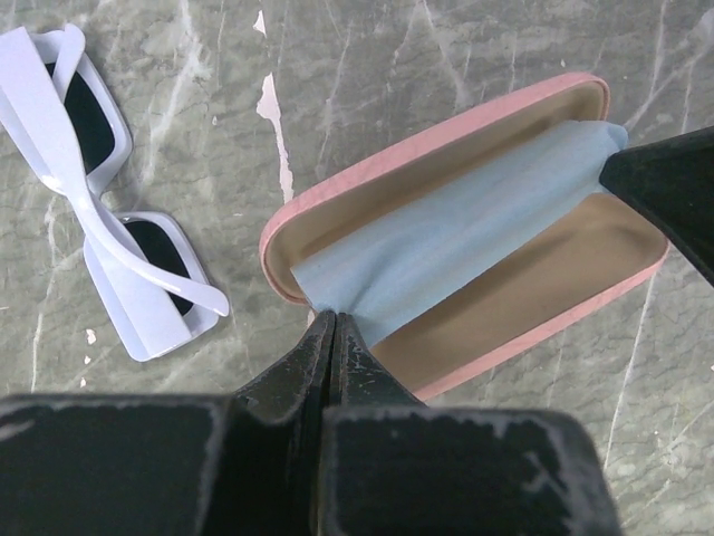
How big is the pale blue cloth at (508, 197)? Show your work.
Actual span ≈ 12.5 cm
Edges: (329, 308), (622, 128)
Span in pixels = √((622 - 329)² + (308 - 128)²) = 344 px
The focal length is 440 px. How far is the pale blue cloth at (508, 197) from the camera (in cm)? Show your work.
Distance = focal length · actual span / span in pixels = 440 · 12.5 / 344 = 16.0 cm
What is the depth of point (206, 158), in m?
0.20
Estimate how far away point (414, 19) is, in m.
0.21
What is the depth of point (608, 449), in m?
0.23
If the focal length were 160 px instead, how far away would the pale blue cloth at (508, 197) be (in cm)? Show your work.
Distance = focal length · actual span / span in pixels = 160 · 12.5 / 344 = 5.8 cm
